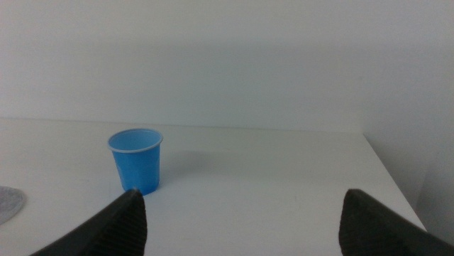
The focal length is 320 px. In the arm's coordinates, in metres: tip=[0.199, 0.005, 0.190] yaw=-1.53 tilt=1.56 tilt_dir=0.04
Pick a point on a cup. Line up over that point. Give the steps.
Cup: at (136, 161)
Where the gripper would land: below the picture
Gap right in the picture: about -0.123 m
Gap up in the picture: about 0.269 m
Picture right, in the arm's axes = (cos(yaw), sin(yaw)) = (cos(-1.53), sin(-1.53)) = (0.041, -0.999)
Picture up, in the arm's axes = (-sin(yaw), cos(yaw)) = (0.999, 0.041)
Move = gap right * picture right + gap up * picture up = -0.123 * (0.041, -0.999) + 0.269 * (0.999, 0.041) = (0.264, 0.134) m
New position = tip + move = (0.199, 0.005) + (0.264, 0.134) = (0.463, 0.139) m
Distance to move = sqrt(0.264^2 + 0.134^2) = 0.296 m
Lined up to begin with (within 0.02 m)? 0.296 >= 0.02, so no
